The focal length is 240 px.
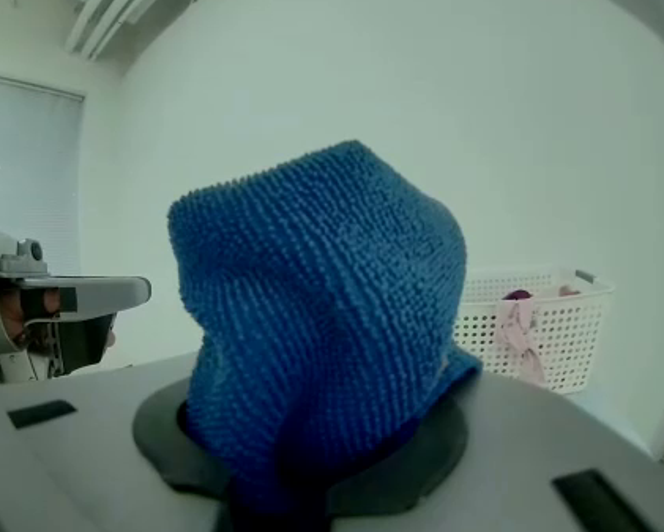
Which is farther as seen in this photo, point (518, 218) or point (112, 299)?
point (518, 218)

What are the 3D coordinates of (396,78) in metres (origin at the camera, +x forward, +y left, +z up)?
(0.557, -0.208, 0.535)

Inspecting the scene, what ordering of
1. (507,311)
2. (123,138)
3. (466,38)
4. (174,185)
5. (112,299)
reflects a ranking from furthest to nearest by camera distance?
(123,138), (174,185), (466,38), (507,311), (112,299)

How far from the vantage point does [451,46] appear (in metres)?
0.474

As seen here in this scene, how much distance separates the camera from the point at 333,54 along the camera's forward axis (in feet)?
1.971

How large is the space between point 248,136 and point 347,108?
40.9cm

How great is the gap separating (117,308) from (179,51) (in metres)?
1.624

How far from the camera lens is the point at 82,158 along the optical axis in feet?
3.680

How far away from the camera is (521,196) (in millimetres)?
520

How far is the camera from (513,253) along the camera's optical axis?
0.557 m

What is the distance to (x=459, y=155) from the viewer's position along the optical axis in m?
0.554

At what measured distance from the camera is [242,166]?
82.3 cm

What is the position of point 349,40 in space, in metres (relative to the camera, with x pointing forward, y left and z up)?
(0.569, -0.081, 0.728)

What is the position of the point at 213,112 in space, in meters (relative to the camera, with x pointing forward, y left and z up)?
(0.832, 0.522, 0.667)

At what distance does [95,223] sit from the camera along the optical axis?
1310mm

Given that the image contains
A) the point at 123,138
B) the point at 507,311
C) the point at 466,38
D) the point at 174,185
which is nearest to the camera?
the point at 507,311

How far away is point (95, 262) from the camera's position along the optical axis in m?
1.344

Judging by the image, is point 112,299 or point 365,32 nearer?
point 112,299

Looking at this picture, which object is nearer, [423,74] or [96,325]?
[96,325]

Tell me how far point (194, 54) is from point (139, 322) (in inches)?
67.74

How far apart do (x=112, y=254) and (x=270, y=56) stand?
6.108 feet

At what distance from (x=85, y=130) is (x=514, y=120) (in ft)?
8.421

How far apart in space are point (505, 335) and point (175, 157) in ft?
4.609
